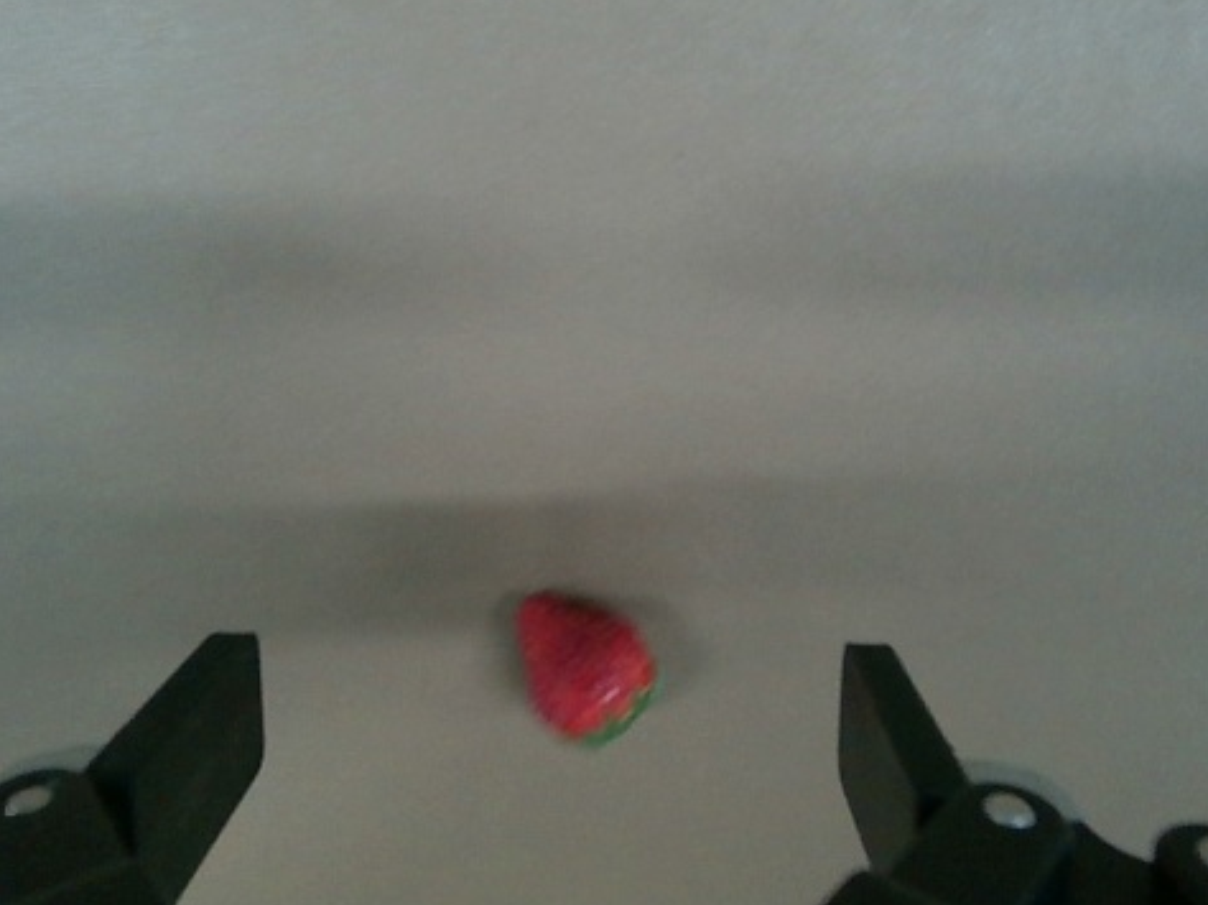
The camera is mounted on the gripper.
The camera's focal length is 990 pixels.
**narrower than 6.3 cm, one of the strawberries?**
Yes

